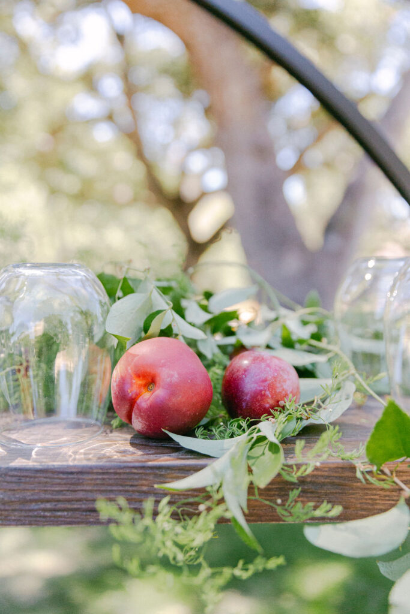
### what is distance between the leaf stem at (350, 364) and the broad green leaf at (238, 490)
17.7 centimetres

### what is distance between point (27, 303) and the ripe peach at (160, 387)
13.3 centimetres

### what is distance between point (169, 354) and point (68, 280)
11.5 centimetres

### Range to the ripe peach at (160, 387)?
It's 46.0 centimetres away.

